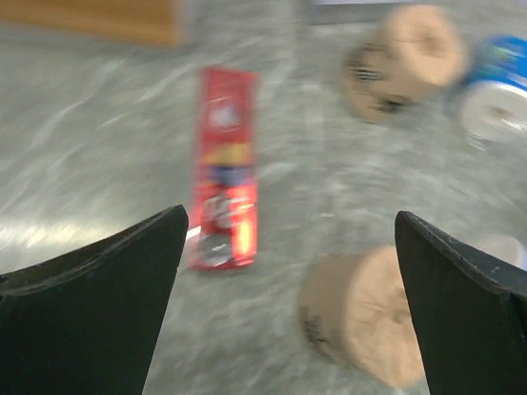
Input: If the tan roll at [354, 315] were pushed a little toward the left edge of the frame, would it get farther from the centre?
Output: no
Input: Moving the tan roll which way, left or right, would make it less off-centre in the picture?
Output: left
